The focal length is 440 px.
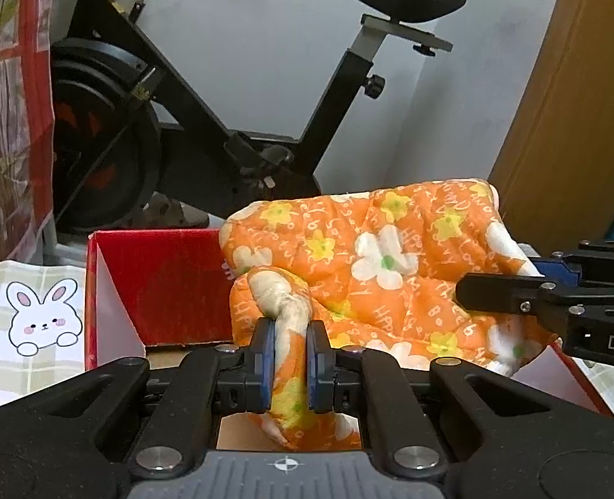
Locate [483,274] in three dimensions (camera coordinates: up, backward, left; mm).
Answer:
(-13, -205, -88)

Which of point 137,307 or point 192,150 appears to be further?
point 192,150

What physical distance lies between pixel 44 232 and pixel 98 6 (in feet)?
1.674

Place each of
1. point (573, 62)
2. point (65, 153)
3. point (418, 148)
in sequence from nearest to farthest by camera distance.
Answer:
point (573, 62), point (65, 153), point (418, 148)

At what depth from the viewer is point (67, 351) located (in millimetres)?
319

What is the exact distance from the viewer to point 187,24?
3.335 feet

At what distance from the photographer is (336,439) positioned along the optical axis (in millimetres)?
141

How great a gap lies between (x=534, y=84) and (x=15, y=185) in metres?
0.930

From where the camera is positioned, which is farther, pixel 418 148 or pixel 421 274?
pixel 418 148

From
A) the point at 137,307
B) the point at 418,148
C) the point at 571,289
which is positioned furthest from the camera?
the point at 418,148

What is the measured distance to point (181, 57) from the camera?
1065mm

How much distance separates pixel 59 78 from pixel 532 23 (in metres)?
0.984

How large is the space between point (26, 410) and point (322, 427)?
97 mm

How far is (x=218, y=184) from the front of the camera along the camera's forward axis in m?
1.036

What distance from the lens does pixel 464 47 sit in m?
0.924

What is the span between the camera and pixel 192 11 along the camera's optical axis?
99.7 cm

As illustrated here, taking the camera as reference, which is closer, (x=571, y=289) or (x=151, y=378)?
(x=151, y=378)

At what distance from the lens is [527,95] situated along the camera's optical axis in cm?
63.0

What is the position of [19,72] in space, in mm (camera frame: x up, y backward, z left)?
(302, -592, 498)

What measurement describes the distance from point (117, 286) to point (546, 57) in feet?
2.234

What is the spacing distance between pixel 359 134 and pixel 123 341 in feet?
3.587

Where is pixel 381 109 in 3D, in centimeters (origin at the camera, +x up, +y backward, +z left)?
(39.8, -120.1, -21.6)

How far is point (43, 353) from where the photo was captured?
0.311 m
